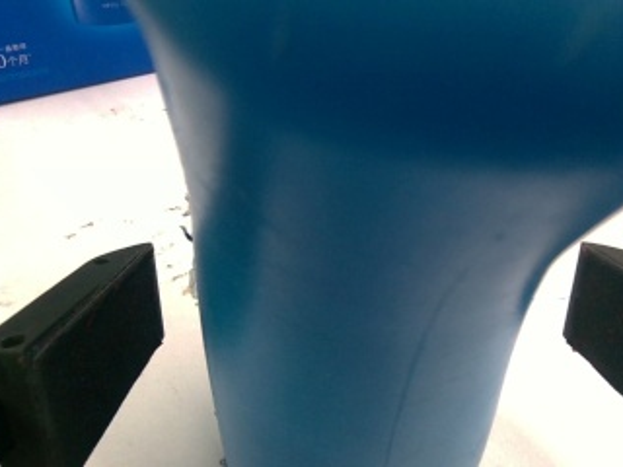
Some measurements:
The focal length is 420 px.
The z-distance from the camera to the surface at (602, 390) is 162 millimeters.
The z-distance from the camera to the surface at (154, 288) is 92 millimeters.
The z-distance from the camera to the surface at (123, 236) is 222 millimeters.
